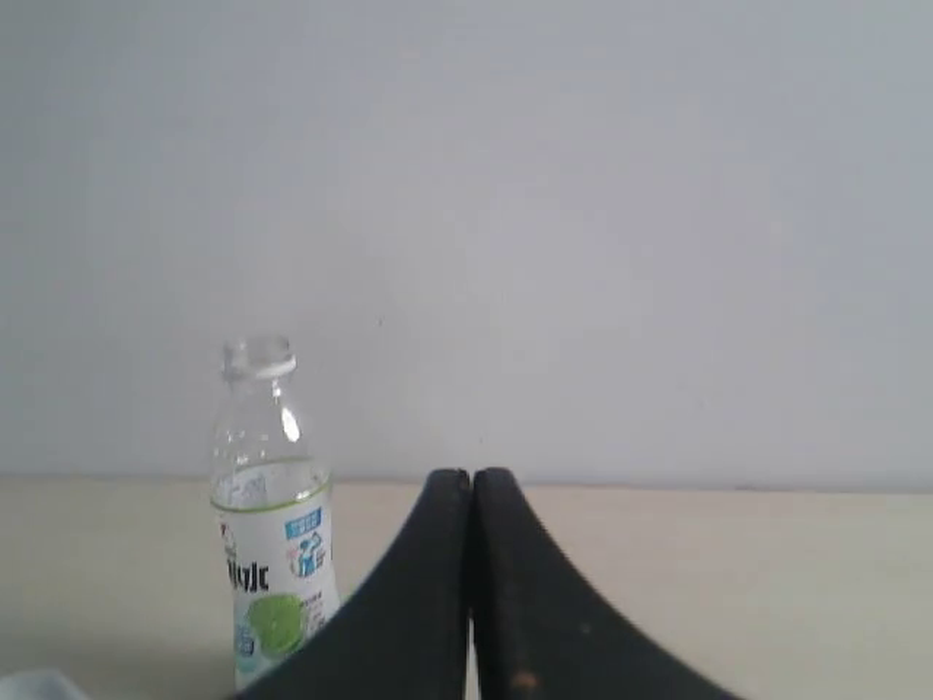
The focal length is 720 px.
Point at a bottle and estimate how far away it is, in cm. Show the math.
Location: (270, 487)
Edge pixels: (218, 517), (329, 502)
Apparent span = sqrt((329 - 218)^2 + (517 - 502)^2) = 112 px
Real span: about 6.3 cm
Distance = focal length * real span / apparent span = 720 * 6.3 / 112 = 40.5 cm
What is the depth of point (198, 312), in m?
0.741
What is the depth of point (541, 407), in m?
0.711
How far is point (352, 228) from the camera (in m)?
0.684
